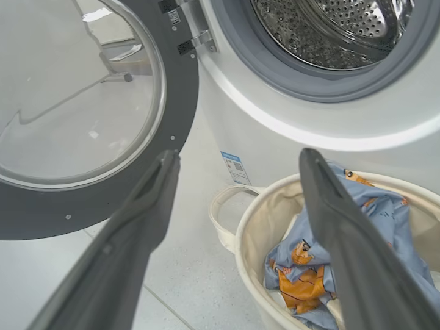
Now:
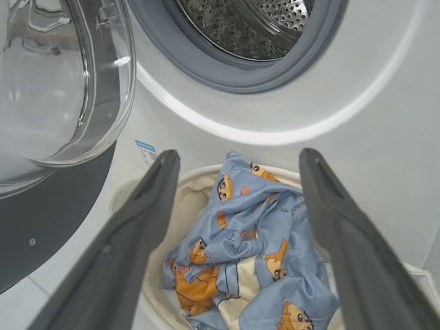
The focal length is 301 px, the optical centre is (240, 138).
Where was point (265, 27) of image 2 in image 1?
[339, 36]
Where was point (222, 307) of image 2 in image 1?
[331, 306]
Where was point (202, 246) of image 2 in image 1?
[305, 247]
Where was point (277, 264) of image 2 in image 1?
hidden
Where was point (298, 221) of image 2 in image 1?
[399, 225]
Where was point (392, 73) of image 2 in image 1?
out of view
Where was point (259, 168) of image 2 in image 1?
[353, 173]
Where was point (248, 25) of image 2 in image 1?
[322, 36]
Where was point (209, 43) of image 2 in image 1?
[291, 57]
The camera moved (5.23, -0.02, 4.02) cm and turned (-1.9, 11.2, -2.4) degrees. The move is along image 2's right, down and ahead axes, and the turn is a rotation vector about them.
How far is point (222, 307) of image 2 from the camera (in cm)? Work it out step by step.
In image 1: (331, 306)
Lens distortion: small
With the camera's turn undone = (331, 306) rotated by (1.9, -11.2, 2.4) degrees = (262, 290)
Parallax in x = 262 - 222 = 40 px
Pixels from centre = 262 - 240 = 22 px
Depth = (focal length * move right - pixels from centre * move ahead) / parallax = (301 * 5.23 - 22 * 4.02) / 40 = (1574.23 - 88.44) / 40 = 1485.79 / 40 = 37.1 cm
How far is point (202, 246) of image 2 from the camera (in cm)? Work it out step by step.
In image 1: (305, 247)
Lens distortion: small
With the camera's turn undone = (305, 247) rotated by (1.9, -11.2, 2.4) degrees = (241, 235)
Parallax in x = 241 - 202 = 39 px
Pixels from centre = 241 - 240 = 1 px
Depth = (focal length * move right - pixels from centre * move ahead) / parallax = (301 * 5.23 - 1 * 4.02) / 39 = (1574.23 - 4.02) / 39 = 1570.21 / 39 = 40.3 cm
